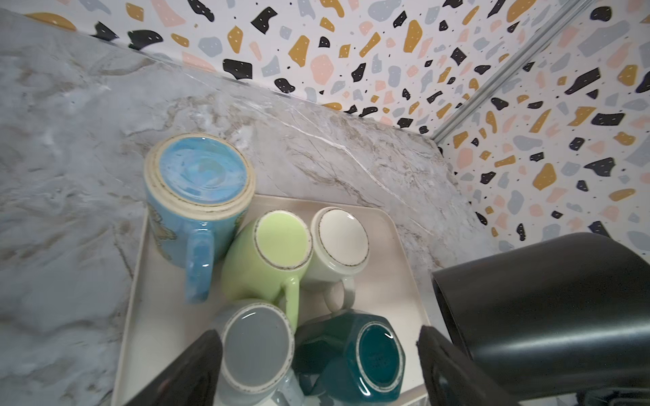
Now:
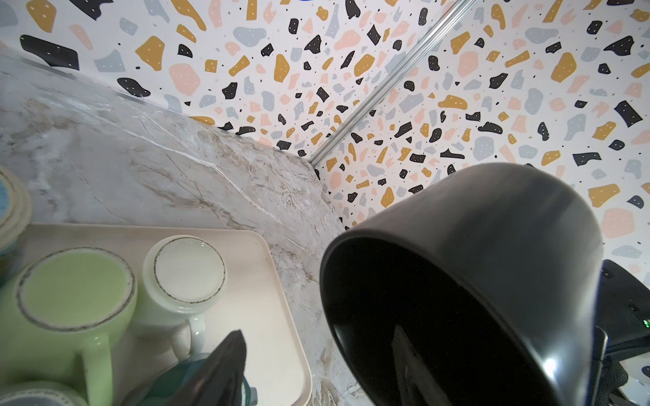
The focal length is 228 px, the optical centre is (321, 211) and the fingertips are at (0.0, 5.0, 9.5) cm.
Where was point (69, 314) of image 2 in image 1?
[279, 256]
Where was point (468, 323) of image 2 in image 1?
out of view
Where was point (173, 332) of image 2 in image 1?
[326, 288]
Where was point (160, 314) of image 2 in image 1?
[322, 271]
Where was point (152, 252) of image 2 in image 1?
[316, 219]
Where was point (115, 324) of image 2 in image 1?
[302, 271]
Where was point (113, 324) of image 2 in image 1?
[301, 271]
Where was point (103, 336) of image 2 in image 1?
[296, 278]
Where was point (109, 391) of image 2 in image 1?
[296, 321]
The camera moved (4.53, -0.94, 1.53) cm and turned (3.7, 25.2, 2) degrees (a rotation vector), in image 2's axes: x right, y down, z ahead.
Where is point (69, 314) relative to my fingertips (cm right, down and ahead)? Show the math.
In image 1: (279, 256)
Lens distortion: small
Corrected for the turn = (279, 256) rotated by (-3.7, -25.2, -2) degrees = (158, 287)
Parallax in x = 158 - 69 = 89 px
Pixels from centre = 158 - 321 = -163 px
Depth = (focal length * move right - pixels from centre * move ahead) / parallax = (228 * 4.53 - (-163) * 1.53) / 89 = (1032.84 - (-249.39)) / 89 = 1282.23 / 89 = 14.4 cm
Right of the camera ≈ -16.0 cm
Down from the camera ≈ 6.1 cm
Offset = (right, down, depth) - fingertips = (-16.0, 6.1, 14.4) - (0.0, 5.0, 9.5) = (-16.0, 1.1, 4.9) cm
Would closing now pinch that exact spot? no
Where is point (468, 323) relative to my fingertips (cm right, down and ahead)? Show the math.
In image 1: out of view, so can't triangulate
Depth ≈ 12.0 cm
Right of the camera ≈ 7.8 cm
Down from the camera ≈ 5.5 cm
Offset = (right, down, depth) - fingertips = (7.8, 5.5, 12.0) - (0.0, 5.0, 9.5) = (7.8, 0.5, 2.5) cm
Would closing now pinch that exact spot? no
